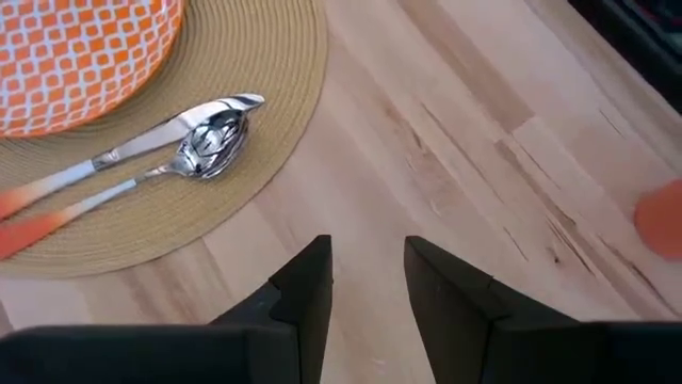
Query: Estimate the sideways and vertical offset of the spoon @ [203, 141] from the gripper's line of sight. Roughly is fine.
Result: Left 10 cm, up 1 cm
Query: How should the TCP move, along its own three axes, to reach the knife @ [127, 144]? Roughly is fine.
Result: Left 17 cm, up 0 cm, forward 15 cm
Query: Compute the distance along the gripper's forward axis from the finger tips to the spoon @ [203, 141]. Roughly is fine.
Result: 14 cm
